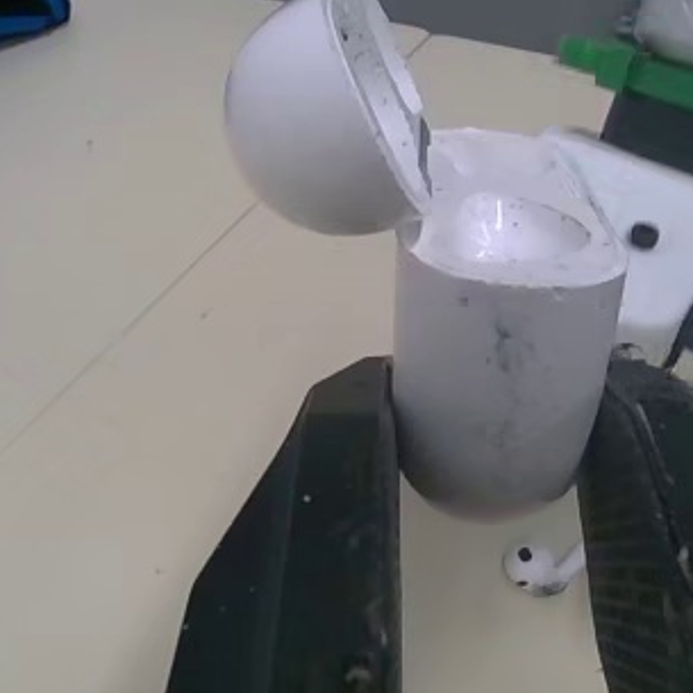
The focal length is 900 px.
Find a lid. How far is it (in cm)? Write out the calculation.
Position in the image: (326, 107)
Edges: (274, 14), (382, 229)
Size in the image = √((382 - 274)² + (229 - 14)²) = 241 px
Real size ≈ 2.1 cm
Distance = focal length · real size / size in the image = 900 · 2.1 / 241 = 7.8 cm
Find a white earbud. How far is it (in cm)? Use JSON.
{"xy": [553, 580], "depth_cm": 22.5}
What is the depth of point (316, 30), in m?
0.074
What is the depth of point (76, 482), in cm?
26.5
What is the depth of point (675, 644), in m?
0.063
